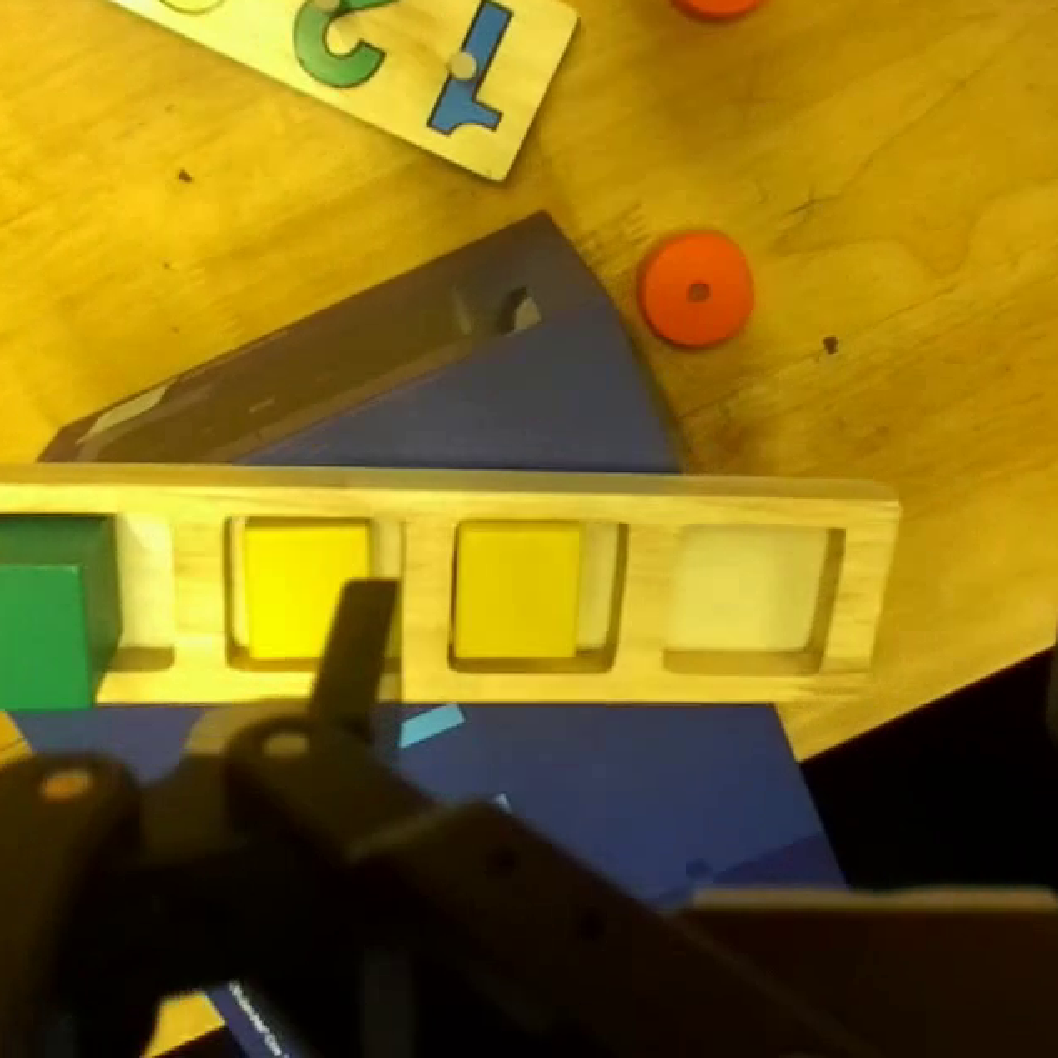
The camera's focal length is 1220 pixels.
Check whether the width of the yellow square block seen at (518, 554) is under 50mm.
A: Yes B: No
A
